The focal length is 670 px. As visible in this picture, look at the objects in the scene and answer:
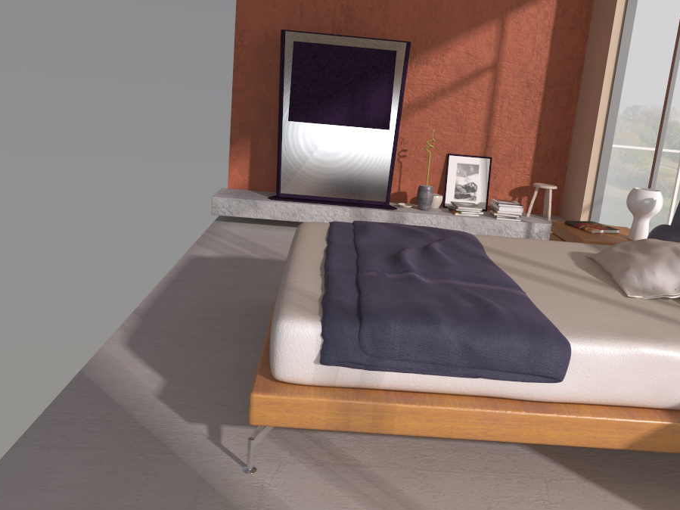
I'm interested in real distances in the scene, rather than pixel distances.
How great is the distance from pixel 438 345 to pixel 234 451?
2.89 ft

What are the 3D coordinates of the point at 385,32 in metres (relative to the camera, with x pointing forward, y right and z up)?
(6.57, 0.45, 2.19)

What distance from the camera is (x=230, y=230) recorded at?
20.5 feet

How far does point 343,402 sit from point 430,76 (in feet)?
16.3

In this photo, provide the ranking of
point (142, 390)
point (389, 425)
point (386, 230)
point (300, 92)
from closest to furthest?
point (389, 425), point (142, 390), point (386, 230), point (300, 92)

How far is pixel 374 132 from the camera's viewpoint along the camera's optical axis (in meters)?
6.37

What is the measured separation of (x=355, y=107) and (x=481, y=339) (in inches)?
171

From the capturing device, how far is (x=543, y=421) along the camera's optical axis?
7.85 ft

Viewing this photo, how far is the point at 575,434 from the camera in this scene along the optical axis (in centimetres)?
241

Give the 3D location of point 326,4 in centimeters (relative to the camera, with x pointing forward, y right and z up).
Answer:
(651, -13, 244)

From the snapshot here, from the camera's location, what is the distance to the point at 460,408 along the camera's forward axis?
2.38 meters

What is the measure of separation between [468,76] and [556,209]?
5.48 feet

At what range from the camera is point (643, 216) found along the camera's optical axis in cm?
431

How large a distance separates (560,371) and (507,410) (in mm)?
230

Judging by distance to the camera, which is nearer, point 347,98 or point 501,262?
point 501,262

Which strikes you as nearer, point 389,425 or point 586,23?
point 389,425

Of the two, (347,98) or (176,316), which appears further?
(347,98)

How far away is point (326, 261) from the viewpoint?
3.10 m

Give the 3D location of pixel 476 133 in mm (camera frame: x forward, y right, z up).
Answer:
(6819, 1393, 1242)

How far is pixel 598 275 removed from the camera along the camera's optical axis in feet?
11.0

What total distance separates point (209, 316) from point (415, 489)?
1934 millimetres

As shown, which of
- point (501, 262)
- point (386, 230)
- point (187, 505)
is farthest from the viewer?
point (386, 230)

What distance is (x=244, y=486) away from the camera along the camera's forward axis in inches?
92.0
